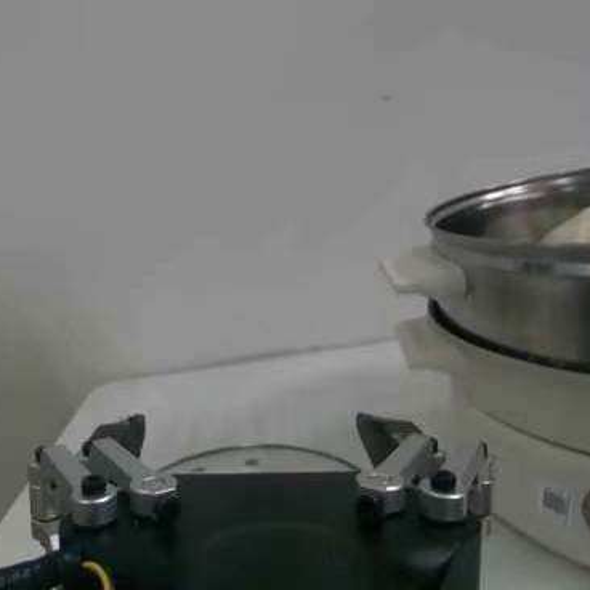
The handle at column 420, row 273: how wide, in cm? Just about 3.9 centimeters.
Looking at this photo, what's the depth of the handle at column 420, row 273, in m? Its depth is about 0.359 meters.
